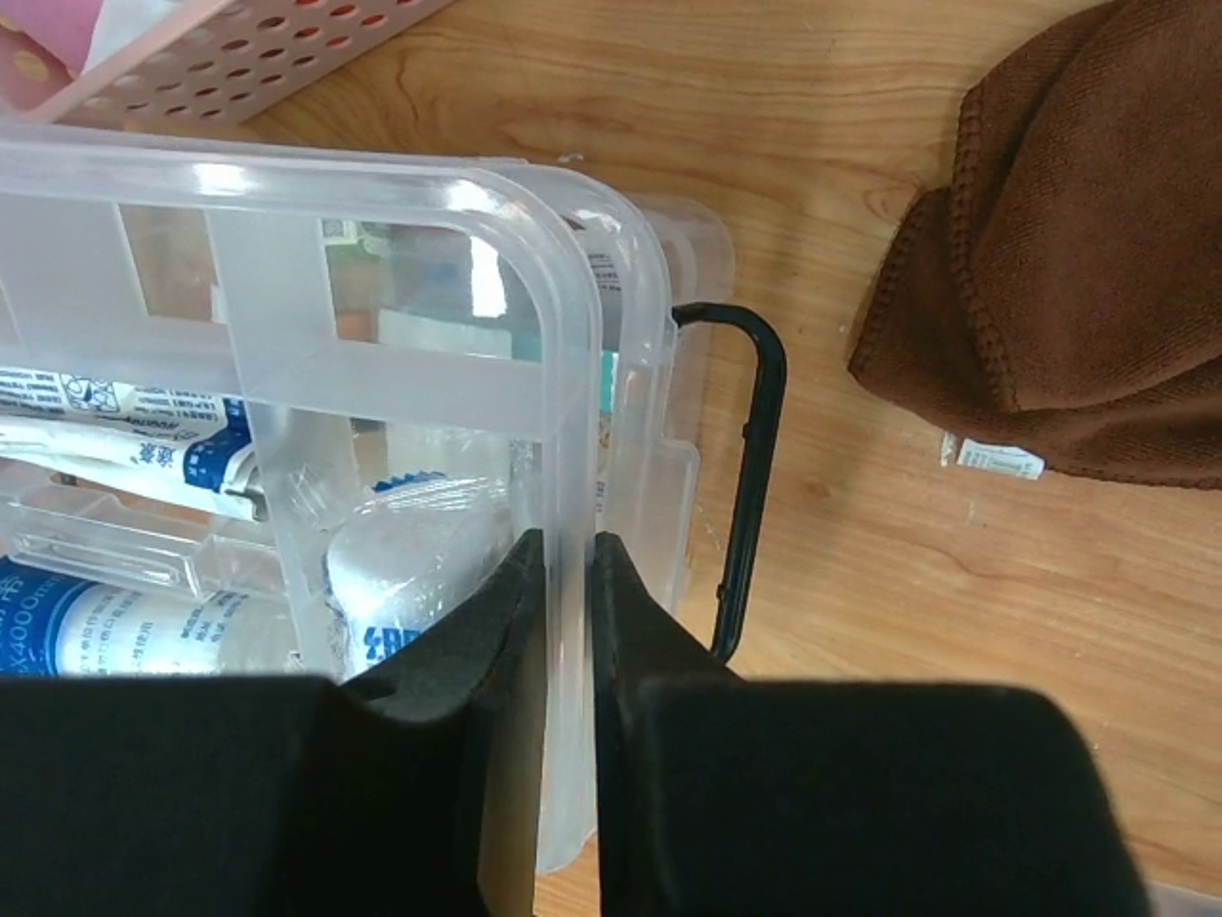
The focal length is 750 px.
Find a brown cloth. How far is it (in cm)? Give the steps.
Position in the image: (1045, 316)
Edges: (1035, 39), (1035, 451)
Apparent span = 451 − 39 = 412 px
Actual span ≈ 11.5 cm
Distance from the camera = focal length × actual span ÷ apparent span = 750 × 11.5 ÷ 412 = 20.9 cm
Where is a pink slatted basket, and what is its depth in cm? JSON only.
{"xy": [222, 58], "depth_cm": 22.2}
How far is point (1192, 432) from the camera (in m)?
0.216
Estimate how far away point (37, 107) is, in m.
0.214
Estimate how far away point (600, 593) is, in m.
0.112
